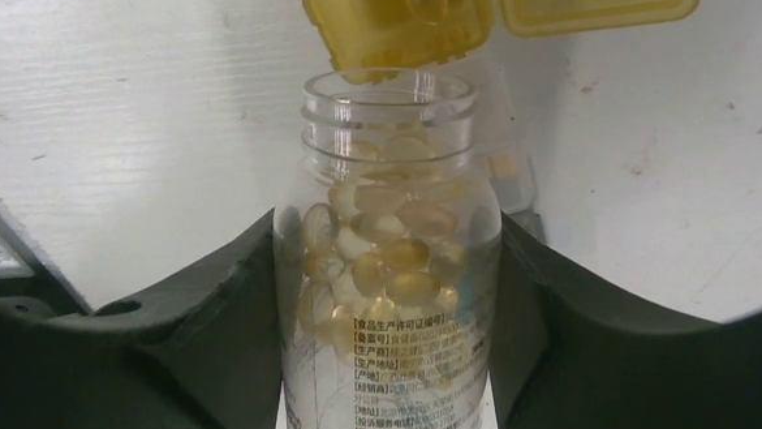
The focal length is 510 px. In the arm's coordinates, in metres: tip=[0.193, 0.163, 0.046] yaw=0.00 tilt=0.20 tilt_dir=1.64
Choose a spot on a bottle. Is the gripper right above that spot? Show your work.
Bottle: pixel (388, 217)
Where the gripper would land: (387, 209)
Offset right in the picture: about 0.001 m
Offset up in the picture: about 0.038 m
Picture right, in the arm's axes = (cos(yaw), sin(yaw)) = (cos(0.00), sin(0.00)) = (1.000, 0.000)
Picture up, in the arm's axes = (-sin(yaw), cos(yaw)) = (0.000, 1.000)
Move = offset right * picture right + offset up * picture up = 0.001 * (1.000, 0.000) + 0.038 * (0.000, 1.000) = (0.001, 0.038) m
New position = tip + move = (0.193, 0.163) + (0.001, 0.038) = (0.194, 0.201) m
Length of the move = sqrt(0.001^2 + 0.038^2) = 0.038 m
Lined up (within 0.02 m)? 0.038 >= 0.02, so no
